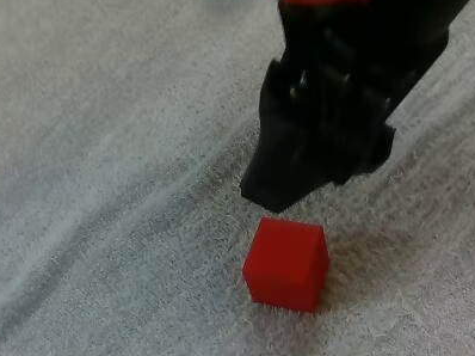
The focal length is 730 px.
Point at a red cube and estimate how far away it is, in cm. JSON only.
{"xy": [285, 264], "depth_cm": 41.2}
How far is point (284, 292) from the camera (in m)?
0.422
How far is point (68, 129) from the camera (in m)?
0.552
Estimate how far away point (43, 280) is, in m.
0.487
